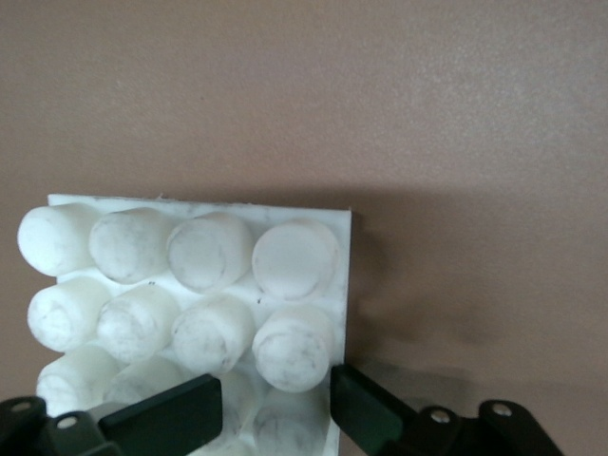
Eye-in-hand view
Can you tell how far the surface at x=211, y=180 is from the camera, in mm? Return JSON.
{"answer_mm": 153}
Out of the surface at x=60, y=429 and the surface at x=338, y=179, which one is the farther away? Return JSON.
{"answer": "surface at x=338, y=179"}
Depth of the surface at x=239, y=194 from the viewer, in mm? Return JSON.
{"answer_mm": 151}
